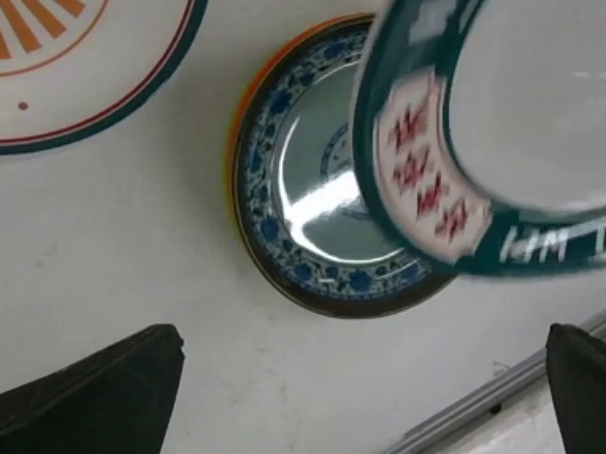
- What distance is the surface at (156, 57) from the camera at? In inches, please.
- 11.1 inches
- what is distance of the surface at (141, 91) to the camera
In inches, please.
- 11.0 inches
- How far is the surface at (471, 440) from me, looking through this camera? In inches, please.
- 16.8 inches
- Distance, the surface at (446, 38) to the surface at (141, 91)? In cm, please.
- 17.9 centimetres
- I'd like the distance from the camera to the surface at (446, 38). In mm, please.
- 131 millimetres
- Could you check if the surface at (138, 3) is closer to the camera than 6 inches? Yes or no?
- no
